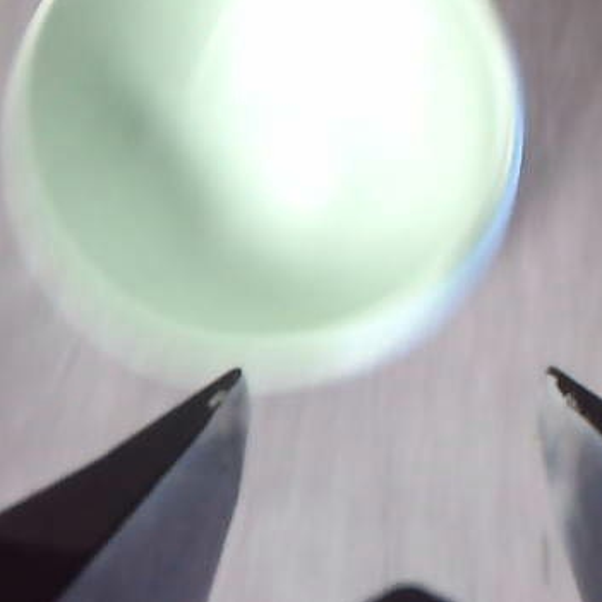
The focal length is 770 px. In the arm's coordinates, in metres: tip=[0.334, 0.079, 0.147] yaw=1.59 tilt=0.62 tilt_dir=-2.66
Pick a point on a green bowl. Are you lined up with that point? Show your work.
Green bowl: at (263, 139)
Spot straight below the gripper: (512, 384)
Offset right in the image ≈ -0.088 m
Offset up in the image ≈ 0.089 m
Image right, in the arm's axes = (cos(yaw), sin(yaw)) = (cos(1.59), sin(1.59)) = (-0.019, 1.000)
Image up, in the arm's axes = (-sin(yaw), cos(yaw)) = (-1.000, -0.019)
Move = offset right × image right + offset up × image up = -0.088 × (-0.019, 1.000) + 0.089 × (-1.000, -0.019) = (-0.087, -0.090) m
New position = tip + move = (0.334, 0.079) + (-0.087, -0.090) = (0.247, -0.011) m
Distance to move = √((-0.087)² + (-0.090)²) = 0.125 m
Lined up (within 0.02 m)? 0.125 ≥ 0.02, so no
